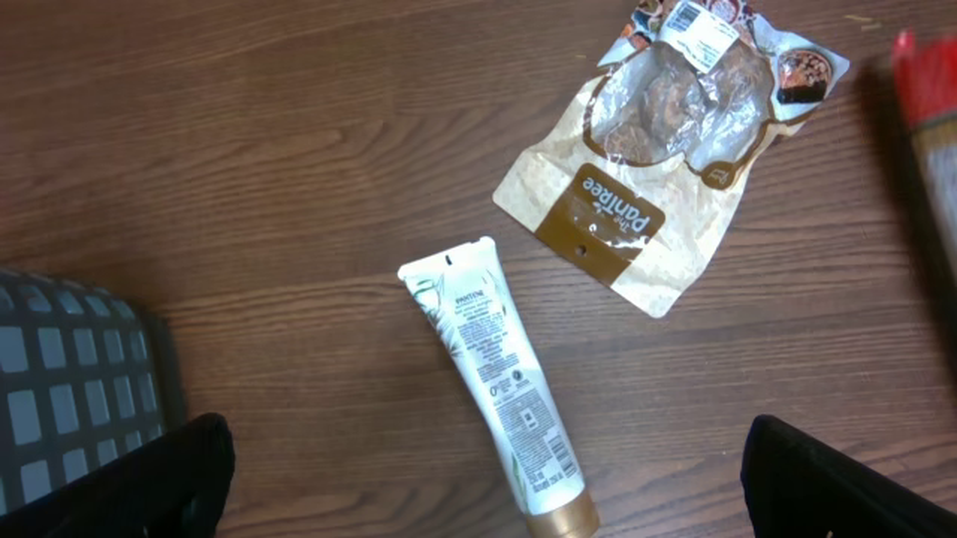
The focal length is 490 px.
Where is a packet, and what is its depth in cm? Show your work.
Location: (622, 189)
Edge pixels: (594, 79), (744, 186)
Apparent span = √((744 − 594)² + (186 − 79)²) = 184 px
Actual span ≈ 13.7 cm
Depth = focal length × actual span ÷ apparent span = 490 × 13.7 ÷ 184 = 36.5 cm
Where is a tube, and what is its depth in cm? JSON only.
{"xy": [456, 284], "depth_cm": 34.5}
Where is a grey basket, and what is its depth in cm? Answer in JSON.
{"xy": [91, 395], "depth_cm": 28.3}
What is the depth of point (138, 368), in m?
0.329
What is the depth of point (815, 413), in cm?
34.4
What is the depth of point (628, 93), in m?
0.356
